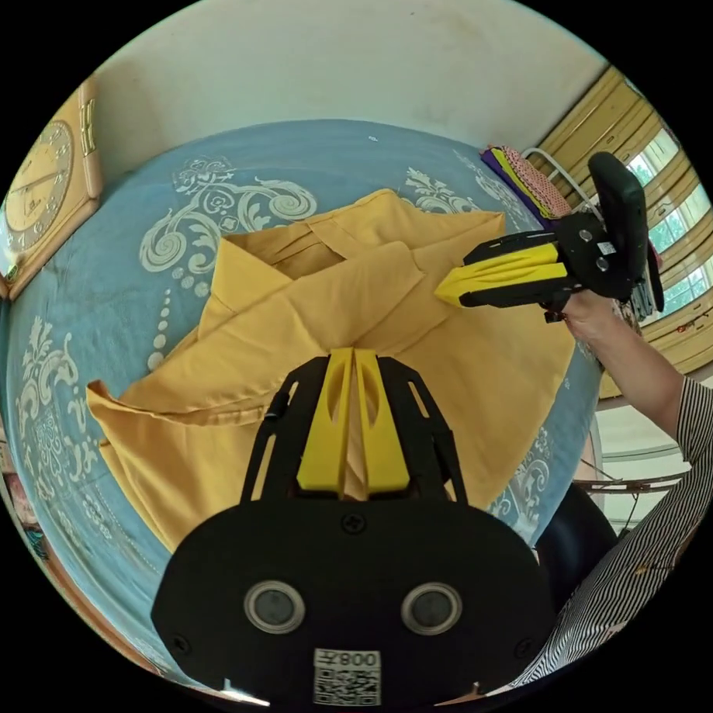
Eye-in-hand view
point (x=414, y=320) z distance from camera (meters):
0.24
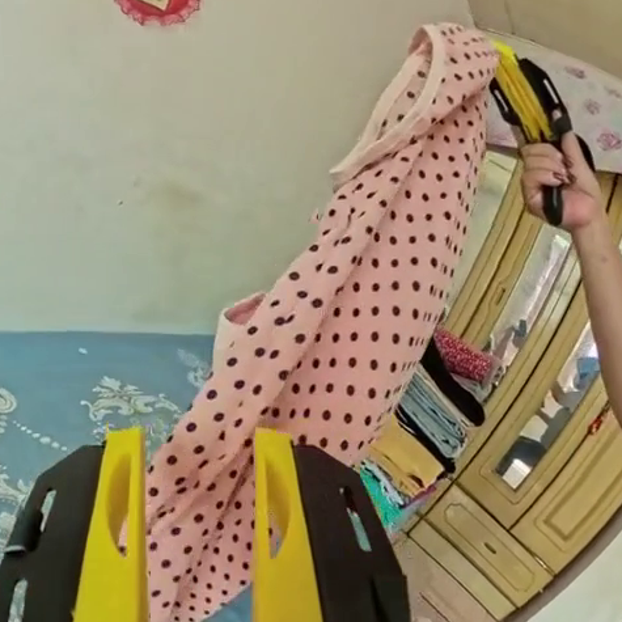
point (x=455, y=352) z distance from camera (meters):
1.97
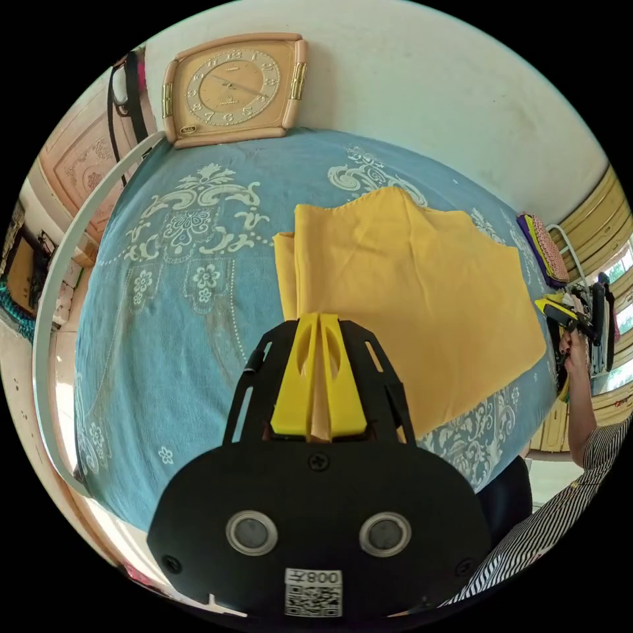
point (x=266, y=236) z distance from camera (meters):
0.27
